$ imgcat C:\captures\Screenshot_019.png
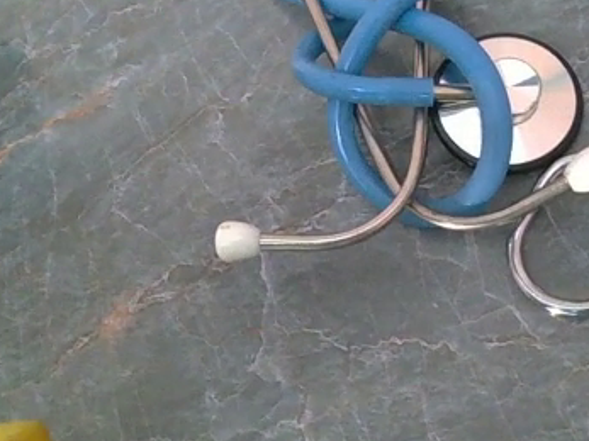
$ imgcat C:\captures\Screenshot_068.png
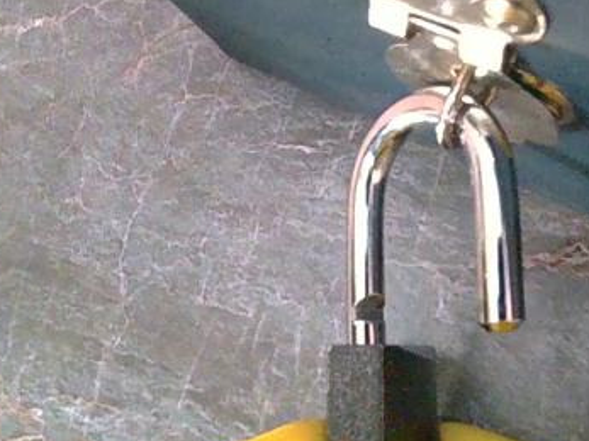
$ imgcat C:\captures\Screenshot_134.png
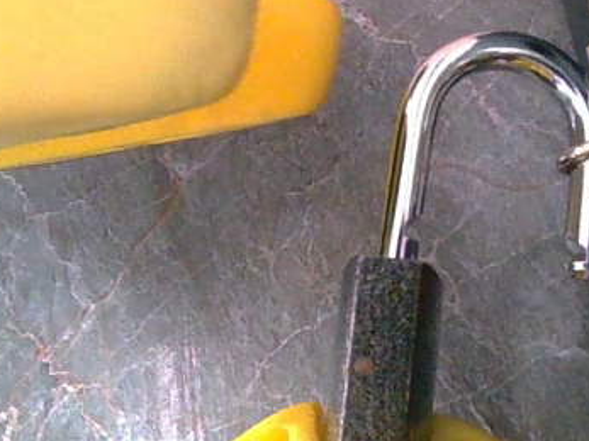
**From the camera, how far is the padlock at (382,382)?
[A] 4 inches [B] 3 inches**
[B] 3 inches

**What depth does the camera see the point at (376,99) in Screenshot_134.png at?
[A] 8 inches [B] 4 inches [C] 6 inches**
[C] 6 inches

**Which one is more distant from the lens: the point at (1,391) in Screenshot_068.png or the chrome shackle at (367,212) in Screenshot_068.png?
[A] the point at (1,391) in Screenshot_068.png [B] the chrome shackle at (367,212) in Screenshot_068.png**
[A] the point at (1,391) in Screenshot_068.png

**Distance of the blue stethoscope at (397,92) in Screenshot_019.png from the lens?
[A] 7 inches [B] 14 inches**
[A] 7 inches

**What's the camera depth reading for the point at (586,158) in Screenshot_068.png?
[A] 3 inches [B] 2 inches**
[A] 3 inches

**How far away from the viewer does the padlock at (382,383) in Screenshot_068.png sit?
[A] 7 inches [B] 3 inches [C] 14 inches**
[B] 3 inches

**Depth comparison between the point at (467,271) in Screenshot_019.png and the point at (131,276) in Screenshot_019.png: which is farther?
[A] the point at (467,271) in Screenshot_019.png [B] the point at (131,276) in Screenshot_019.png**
[B] the point at (131,276) in Screenshot_019.png

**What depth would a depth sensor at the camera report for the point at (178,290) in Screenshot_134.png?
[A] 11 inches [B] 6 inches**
[B] 6 inches

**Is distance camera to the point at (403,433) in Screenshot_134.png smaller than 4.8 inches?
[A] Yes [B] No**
[A] Yes

